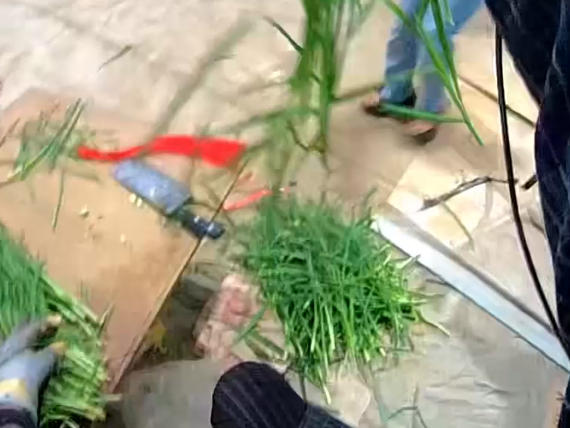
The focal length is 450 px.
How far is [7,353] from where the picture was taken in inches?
19.09

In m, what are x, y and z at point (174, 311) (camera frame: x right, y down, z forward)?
(-0.274, 0.243, 1.084)

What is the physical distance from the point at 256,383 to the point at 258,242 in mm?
695

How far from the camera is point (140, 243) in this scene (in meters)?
0.74

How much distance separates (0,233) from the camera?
0.67m

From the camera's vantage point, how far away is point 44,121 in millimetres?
908

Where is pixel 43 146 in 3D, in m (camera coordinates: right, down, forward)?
(-0.509, -0.138, 0.850)

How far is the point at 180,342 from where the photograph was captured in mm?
1026

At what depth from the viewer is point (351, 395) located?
98.8 cm

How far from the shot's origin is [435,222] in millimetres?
1370

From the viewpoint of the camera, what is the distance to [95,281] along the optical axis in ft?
2.25

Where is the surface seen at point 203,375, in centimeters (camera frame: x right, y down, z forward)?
(-15.6, 31.5, 83.0)

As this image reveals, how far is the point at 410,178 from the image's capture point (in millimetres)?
1452
